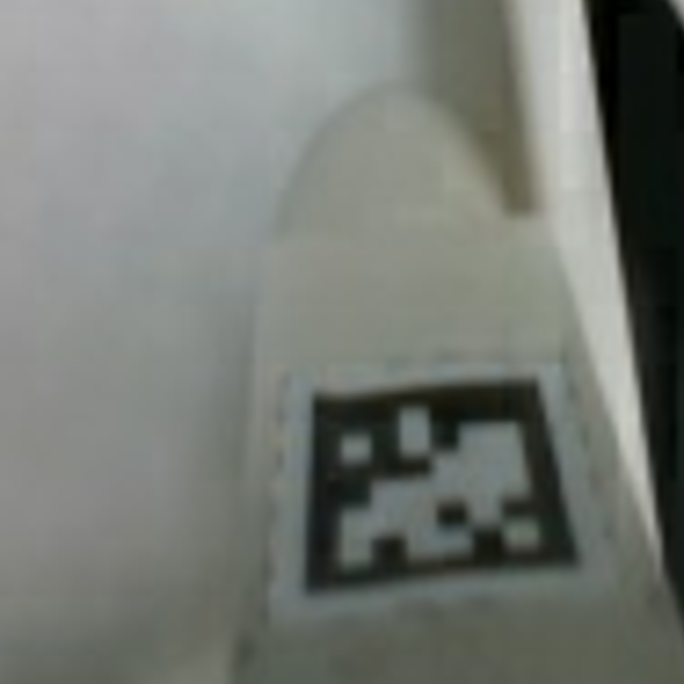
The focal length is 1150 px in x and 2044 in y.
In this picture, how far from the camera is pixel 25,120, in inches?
About 5.4in.
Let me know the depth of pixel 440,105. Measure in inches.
About 5.6in.
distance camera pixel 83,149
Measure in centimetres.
About 13.9cm.
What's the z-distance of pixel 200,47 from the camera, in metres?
About 0.140m.
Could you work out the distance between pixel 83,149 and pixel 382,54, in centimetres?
About 3.7cm.
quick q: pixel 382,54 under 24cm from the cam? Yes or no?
Yes.
